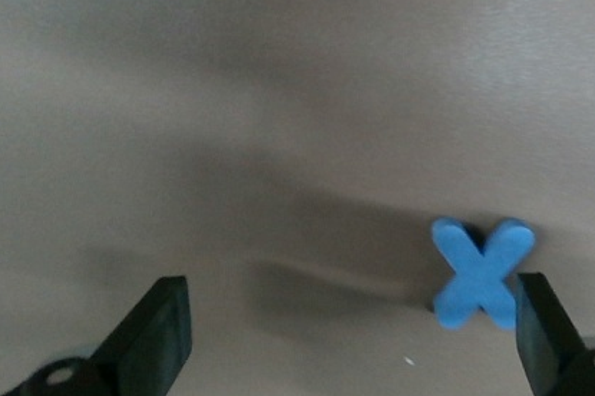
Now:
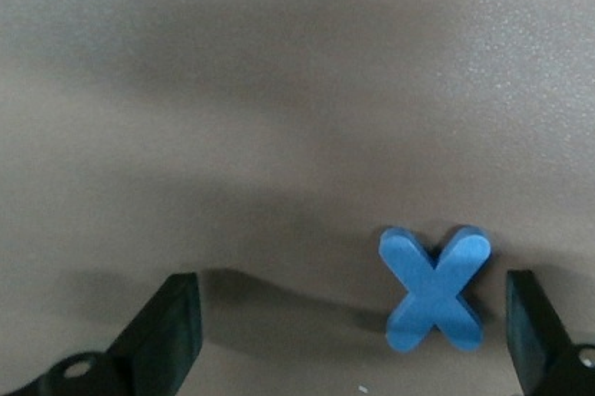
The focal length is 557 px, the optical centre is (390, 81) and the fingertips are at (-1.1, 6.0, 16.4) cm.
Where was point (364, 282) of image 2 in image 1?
[416, 264]
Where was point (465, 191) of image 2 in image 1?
[505, 183]
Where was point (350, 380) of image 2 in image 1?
[396, 353]
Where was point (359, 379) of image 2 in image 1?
[405, 352]
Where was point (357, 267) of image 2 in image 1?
[410, 251]
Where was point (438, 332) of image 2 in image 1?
[483, 312]
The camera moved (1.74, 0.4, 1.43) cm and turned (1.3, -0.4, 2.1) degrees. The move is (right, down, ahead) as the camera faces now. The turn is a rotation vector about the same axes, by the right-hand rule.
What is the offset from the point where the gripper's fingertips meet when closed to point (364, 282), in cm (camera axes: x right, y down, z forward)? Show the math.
In image 1: (416, 264)
Lens distortion: small
Without the rotation = (416, 264) rotated by (-1.3, 0.4, -2.1) degrees = (427, 277)
Parallax in x = 427 - 364 = 63 px
Pixels from centre = 427 - 390 = 37 px
Depth = (focal length · move right - pixels from centre · move ahead) / parallax = (557 · 1.74 - 37 · 1.43) / 63 = (969.18 - 52.91) / 63 = 916.27 / 63 = 14.5 cm
Right of the camera = (x - centre x) · depth / focal length = (364 - 390) · 14.5 / 557 = -0.7 cm
Down from the camera = (y - centre y) · depth / focal length = (282 - 81) · 14.5 / 557 = 5.2 cm
From the fingertips = (right, down, depth) - fingertips = (-0.7, 5.2, 14.5) - (-1.1, 6.0, 16.4) = (0.4, -0.8, -1.9) cm
Would closing now pinch that exact spot? yes
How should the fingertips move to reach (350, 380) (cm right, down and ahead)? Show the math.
In image 1: (396, 353)
Lens distortion: small
Without the rotation = (396, 353) rotated by (-1.3, 0.4, -2.1) degrees = (410, 368)
Parallax in x = 410 - 350 = 60 px
Pixels from centre = 410 - 390 = 20 px
Depth = (focal length · move right - pixels from centre · move ahead) / parallax = (557 · 1.74 - 20 · 1.43) / 60 = (969.18 - 28.6) / 60 = 940.58 / 60 = 15.7 cm
Right of the camera = (x - centre x) · depth / focal length = (350 - 390) · 15.7 / 557 = -1.1 cm
Down from the camera = (y - centre y) · depth / focal length = (380 - 81) · 15.7 / 557 = 8.4 cm
From the fingertips = (right, down, depth) - fingertips = (-1.1, 8.4, 15.7) - (-1.1, 6.0, 16.4) = (0.0, 2.4, -0.7) cm
Would closing now pinch that exact spot? no
